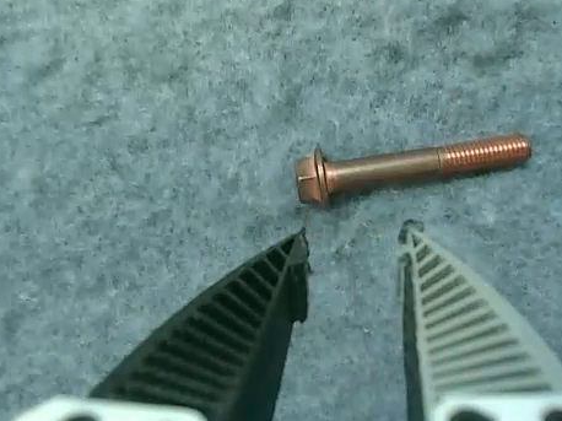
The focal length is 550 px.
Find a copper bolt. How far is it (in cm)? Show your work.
Location: (410, 165)
Opposite edges: (296, 182), (523, 135)
Size in pixels = √((523 − 296)² + (182 − 135)²) = 232 px
Actual size ≈ 7.4 cm
Distance from the camera = focal length × actual size / size in pixels = 550 × 7.4 / 232 = 17.5 cm
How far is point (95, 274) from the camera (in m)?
0.19
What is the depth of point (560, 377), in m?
0.08
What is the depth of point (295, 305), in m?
0.12
